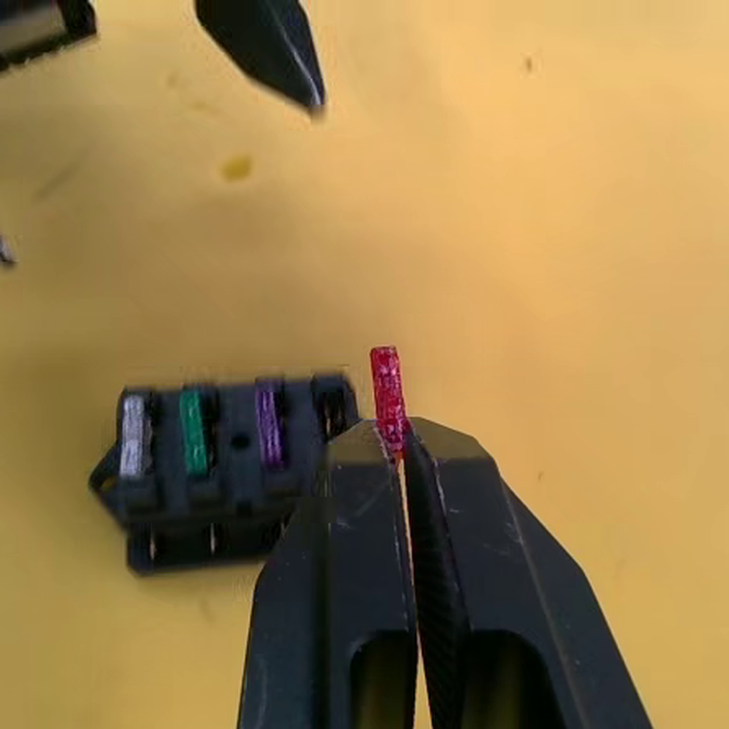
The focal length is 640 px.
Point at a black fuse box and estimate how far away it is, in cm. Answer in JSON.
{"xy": [208, 469], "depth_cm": 16.0}
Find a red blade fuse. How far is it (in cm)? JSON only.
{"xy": [393, 424], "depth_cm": 10.1}
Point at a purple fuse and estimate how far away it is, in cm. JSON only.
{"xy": [268, 429], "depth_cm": 16.5}
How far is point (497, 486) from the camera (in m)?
0.075
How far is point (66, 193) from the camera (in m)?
0.227
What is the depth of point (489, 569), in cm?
6.5
